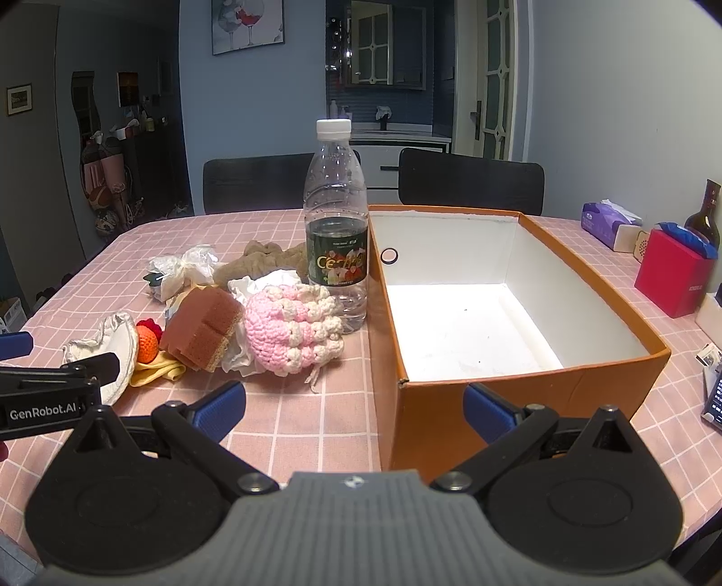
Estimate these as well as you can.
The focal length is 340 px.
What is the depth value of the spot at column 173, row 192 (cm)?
The depth is 299.6 cm.
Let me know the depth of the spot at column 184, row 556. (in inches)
Close to 1.5 in.
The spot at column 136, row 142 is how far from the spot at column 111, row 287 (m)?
The distance is about 2.764 m.
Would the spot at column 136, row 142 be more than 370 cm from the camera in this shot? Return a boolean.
false
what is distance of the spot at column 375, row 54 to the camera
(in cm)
Approximately 191.0 cm.
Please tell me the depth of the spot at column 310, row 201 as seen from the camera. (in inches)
Maybe 11.8 in.
